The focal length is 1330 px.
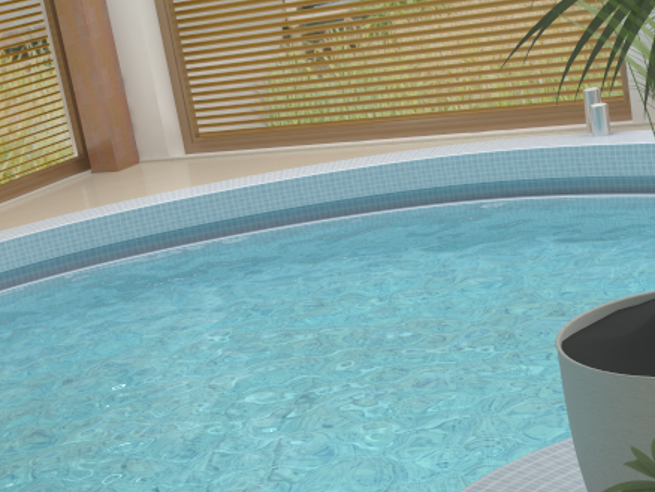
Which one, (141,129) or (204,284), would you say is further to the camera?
(141,129)

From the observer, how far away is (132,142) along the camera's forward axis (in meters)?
11.3

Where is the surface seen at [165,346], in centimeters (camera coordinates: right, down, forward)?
(-85, 53, 690)

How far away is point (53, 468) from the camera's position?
5.48 m

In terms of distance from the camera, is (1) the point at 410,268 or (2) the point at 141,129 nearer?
(1) the point at 410,268

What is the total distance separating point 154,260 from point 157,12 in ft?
9.95

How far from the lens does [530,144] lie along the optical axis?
8690mm

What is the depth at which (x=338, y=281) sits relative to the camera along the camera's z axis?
754 cm

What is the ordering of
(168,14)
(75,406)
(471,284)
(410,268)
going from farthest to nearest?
(168,14) → (410,268) → (471,284) → (75,406)

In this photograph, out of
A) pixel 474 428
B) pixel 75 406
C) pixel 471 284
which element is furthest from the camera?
pixel 471 284

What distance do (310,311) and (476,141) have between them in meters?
2.97

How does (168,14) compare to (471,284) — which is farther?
(168,14)

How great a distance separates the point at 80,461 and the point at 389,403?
1324mm

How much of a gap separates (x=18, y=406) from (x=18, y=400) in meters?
0.09

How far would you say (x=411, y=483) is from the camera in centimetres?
475

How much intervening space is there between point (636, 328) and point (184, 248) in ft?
19.8

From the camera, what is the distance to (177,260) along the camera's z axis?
8724 mm

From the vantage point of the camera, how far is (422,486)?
15.5 ft

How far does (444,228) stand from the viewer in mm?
8326

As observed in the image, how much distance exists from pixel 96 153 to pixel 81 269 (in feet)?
8.01

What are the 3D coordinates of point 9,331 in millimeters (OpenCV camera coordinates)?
(-1876, 502, 7733)

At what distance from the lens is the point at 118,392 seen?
6.30 m

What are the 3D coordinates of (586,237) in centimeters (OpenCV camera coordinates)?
(146, -5, 756)
